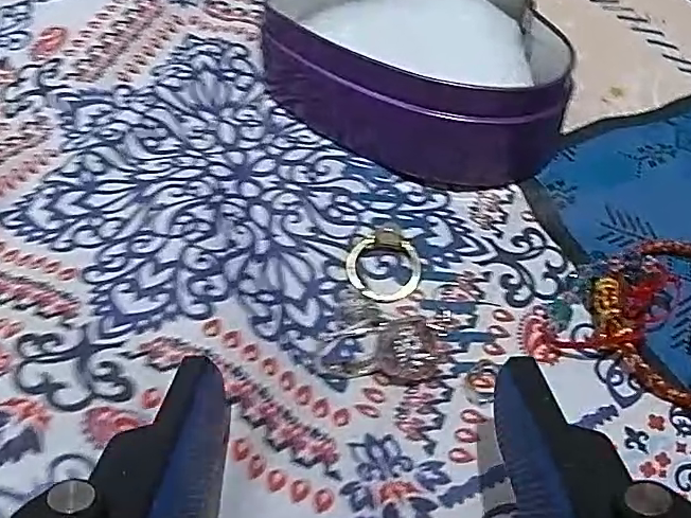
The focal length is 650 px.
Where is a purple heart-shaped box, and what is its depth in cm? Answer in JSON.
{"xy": [420, 126], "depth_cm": 18.2}
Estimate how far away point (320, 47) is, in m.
0.188
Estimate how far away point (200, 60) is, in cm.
22.1
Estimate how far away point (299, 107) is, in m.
0.208
